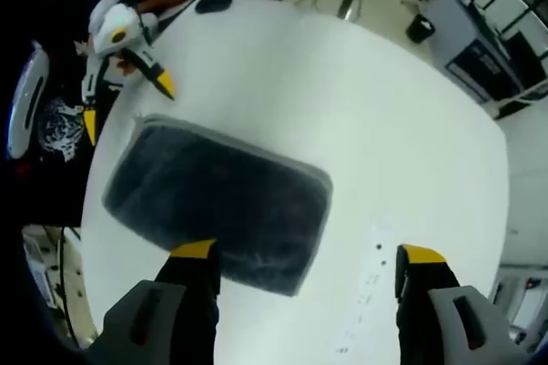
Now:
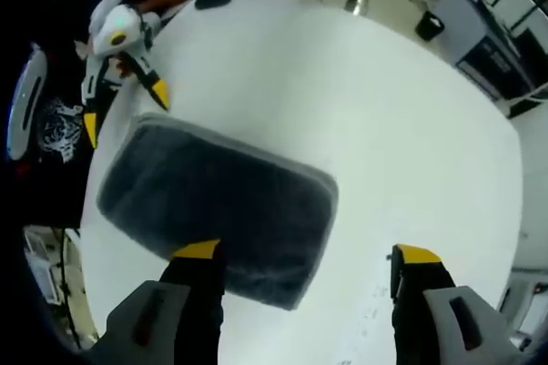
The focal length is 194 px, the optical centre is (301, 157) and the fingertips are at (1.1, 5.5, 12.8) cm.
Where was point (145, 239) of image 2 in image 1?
[152, 236]
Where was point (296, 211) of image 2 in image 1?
[294, 205]
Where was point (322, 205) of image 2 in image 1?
[318, 200]
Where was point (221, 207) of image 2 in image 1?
[226, 202]
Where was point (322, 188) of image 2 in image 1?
[318, 185]
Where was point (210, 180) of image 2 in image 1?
[216, 177]
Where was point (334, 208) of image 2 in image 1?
[329, 203]
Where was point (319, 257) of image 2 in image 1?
[316, 246]
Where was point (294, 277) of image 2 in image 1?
[294, 264]
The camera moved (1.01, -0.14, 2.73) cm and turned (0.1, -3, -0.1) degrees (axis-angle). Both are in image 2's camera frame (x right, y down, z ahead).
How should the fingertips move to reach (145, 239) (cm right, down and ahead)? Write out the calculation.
Same point in image 1: (152, 236)
Lens distortion: too large to triangulate
Depth ≈ 18.2 cm
Right of the camera ≈ -21.5 cm
Down from the camera ≈ 11.3 cm
From the fingertips = (right, down, depth) − fingertips = (-21.5, 11.3, 18.2) − (1.1, 5.5, 12.8) = (-22.6, 5.8, 5.4) cm
Between the fingers? no
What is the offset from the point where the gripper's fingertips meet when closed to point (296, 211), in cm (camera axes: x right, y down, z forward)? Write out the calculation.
Same point in image 1: (294, 205)
Lens distortion: small
Without the rotation = (294, 205) rotated by (-0.1, 3, 0.1) degrees = (304, 205)
Disparity in x = 304 − 296 = 8 px, too small to triangulate
Depth ≈ 21.7 cm
Right of the camera ≈ -0.6 cm
Down from the camera ≈ 6.2 cm
From the fingertips = (right, down, depth) − fingertips = (-0.6, 6.2, 21.7) − (1.1, 5.5, 12.8) = (-1.7, 0.7, 8.9) cm
Between the fingers? no
